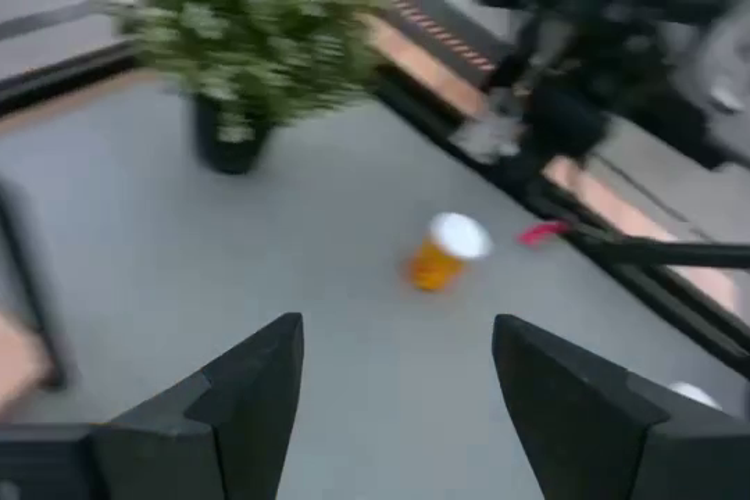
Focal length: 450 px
> If the hand keeps moving straight where it points, how far until the fingertips are level with the white cap at (459, 235)?
~25.6 cm.
> The white cap at (459, 235), left of the hand or right of it?
Right.
